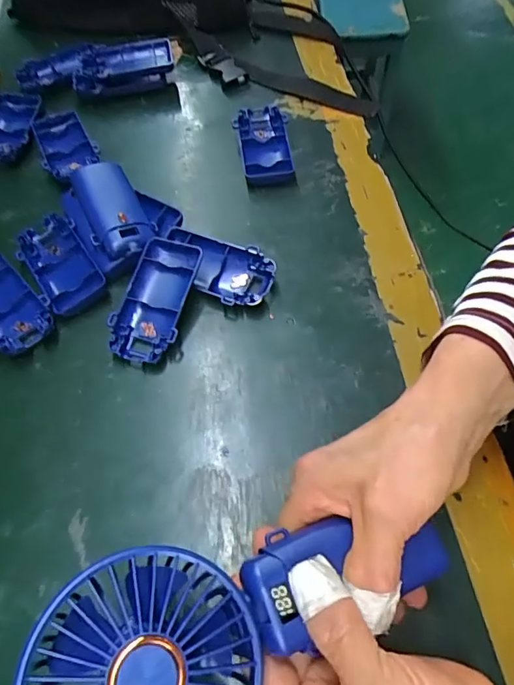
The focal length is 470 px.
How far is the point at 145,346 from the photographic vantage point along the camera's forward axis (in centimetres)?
34.7

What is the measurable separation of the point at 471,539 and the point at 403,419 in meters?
0.12

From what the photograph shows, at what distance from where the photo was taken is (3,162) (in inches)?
17.83

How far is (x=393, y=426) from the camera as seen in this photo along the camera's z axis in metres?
0.21

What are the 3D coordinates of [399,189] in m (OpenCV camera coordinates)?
(0.417, -0.447, 1.381)

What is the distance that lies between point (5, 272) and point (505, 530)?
1.278 ft

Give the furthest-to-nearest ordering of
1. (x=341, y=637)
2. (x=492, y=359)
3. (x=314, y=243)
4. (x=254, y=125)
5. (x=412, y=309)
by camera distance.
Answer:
(x=254, y=125) → (x=314, y=243) → (x=412, y=309) → (x=492, y=359) → (x=341, y=637)

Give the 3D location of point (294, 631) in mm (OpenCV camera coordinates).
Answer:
(15, 119, 194)

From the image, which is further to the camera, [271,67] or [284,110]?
[271,67]

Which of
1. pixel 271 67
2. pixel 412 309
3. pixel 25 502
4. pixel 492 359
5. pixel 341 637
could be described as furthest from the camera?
pixel 271 67

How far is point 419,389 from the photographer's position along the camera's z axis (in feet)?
0.74

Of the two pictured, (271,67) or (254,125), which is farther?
(271,67)

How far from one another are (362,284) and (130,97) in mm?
343

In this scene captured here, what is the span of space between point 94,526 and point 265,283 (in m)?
0.20

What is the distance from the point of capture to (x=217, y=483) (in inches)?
11.60

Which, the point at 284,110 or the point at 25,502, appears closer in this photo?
the point at 25,502

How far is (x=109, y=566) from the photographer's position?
182 mm

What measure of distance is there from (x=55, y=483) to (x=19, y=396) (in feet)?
0.23

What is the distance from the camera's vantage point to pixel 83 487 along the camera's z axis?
29.5 cm

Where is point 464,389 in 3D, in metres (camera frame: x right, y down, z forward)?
(0.096, 0.022, 0.220)

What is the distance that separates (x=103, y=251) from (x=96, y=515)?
0.19 m

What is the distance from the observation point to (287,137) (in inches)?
17.43

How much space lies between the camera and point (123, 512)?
28.5cm
